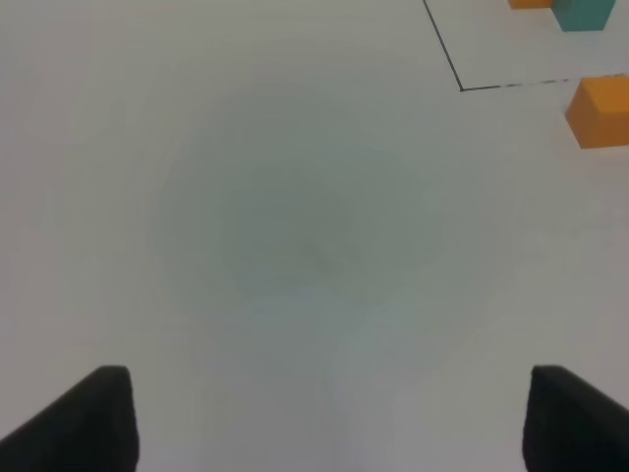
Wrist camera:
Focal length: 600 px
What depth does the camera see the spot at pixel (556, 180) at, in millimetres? Approx. 466 mm.
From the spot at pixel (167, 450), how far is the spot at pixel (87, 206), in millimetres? Approx. 196 mm.
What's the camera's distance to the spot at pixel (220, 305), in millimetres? Approx. 399 mm.
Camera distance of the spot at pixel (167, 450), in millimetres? Approx. 341 mm.
